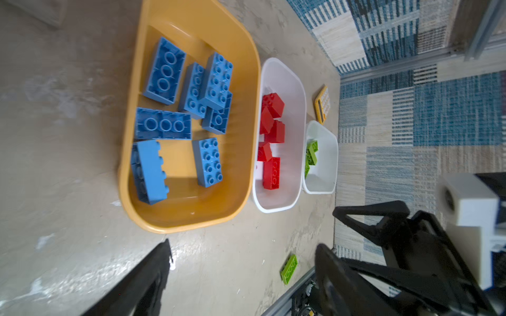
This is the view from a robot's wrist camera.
how much left or right till im lined up with the mustard yellow tub at (191, 222)
Answer in inches.
Answer:
2.1 in left
how far ahead of the gripper tips is the mustard yellow tub at (191, 222) along its axis
Answer in inches.
Answer:
3.1 in
